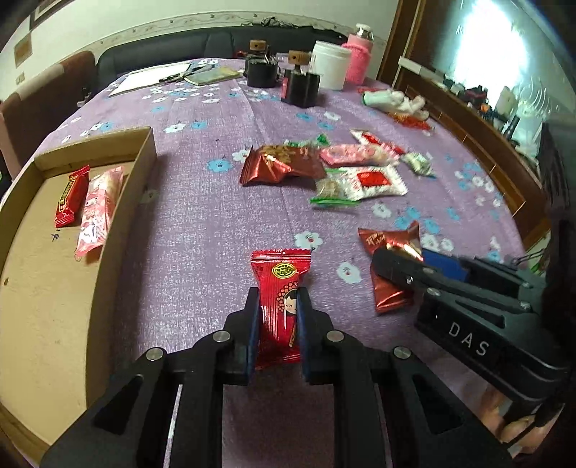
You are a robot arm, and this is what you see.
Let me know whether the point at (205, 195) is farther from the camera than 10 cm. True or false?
true
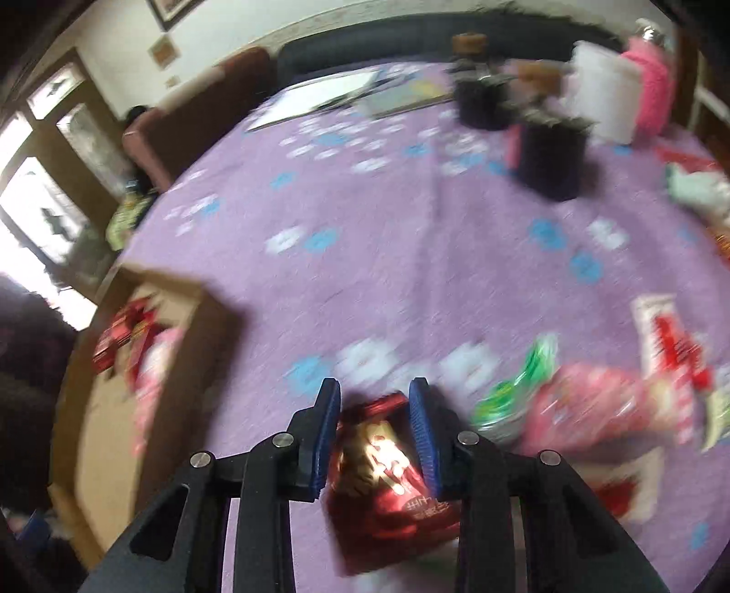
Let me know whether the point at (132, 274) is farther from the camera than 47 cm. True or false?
false
